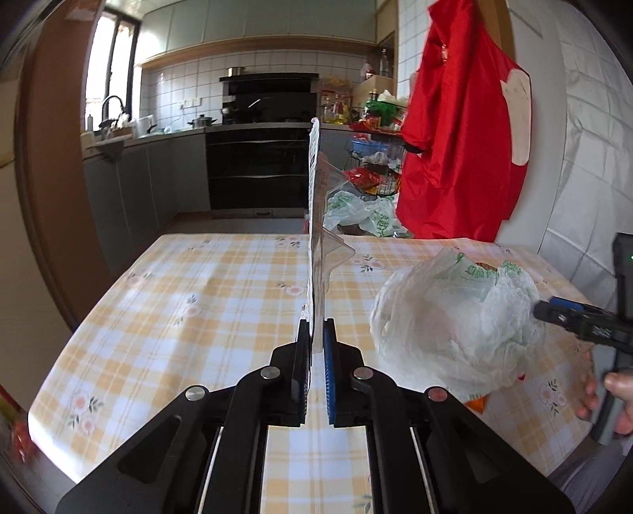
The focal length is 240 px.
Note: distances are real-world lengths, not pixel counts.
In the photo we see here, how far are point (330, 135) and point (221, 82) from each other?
1204mm

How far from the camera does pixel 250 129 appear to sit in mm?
1618

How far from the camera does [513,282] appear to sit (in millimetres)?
211

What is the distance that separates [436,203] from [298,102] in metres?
1.898

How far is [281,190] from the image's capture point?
191.1 centimetres

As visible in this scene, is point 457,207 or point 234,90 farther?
point 234,90

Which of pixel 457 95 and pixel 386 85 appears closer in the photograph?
pixel 457 95

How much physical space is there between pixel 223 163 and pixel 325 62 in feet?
4.638

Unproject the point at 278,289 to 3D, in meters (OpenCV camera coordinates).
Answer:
(-0.059, 0.043, 0.396)

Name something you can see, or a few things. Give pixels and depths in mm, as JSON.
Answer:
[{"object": "red garment", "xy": [463, 131], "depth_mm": 450}]

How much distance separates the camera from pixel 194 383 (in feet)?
0.754

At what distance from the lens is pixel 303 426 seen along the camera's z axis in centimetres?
20.2

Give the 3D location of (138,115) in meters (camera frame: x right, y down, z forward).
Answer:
(-1.796, -1.497, 1.638)

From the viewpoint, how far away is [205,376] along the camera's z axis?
0.790 feet

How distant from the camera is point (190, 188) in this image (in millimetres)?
1781

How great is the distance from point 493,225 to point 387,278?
42.7 cm

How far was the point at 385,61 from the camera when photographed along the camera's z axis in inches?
50.40

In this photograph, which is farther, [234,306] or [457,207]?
[457,207]
